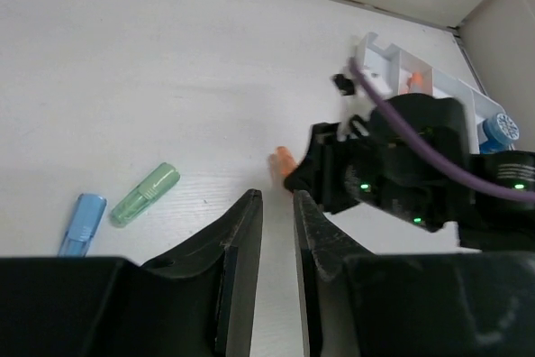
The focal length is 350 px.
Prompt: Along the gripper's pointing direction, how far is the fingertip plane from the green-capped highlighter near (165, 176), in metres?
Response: 0.151 m

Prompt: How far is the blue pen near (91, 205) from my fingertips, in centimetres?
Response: 27.9 cm

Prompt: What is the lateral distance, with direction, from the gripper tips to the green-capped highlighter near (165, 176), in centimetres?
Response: Left by 13.4 cm

